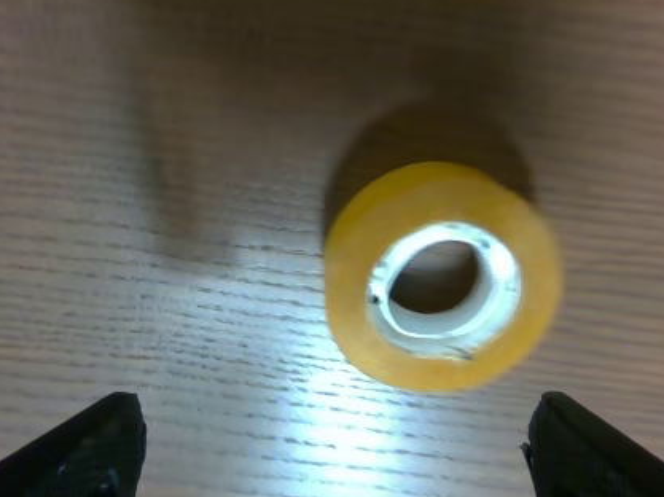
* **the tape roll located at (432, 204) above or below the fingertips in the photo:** Above.
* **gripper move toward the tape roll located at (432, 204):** 2.4 centimeters right, 2.9 centimeters up, 3.6 centimeters forward.
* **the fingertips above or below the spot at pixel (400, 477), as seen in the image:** Above.
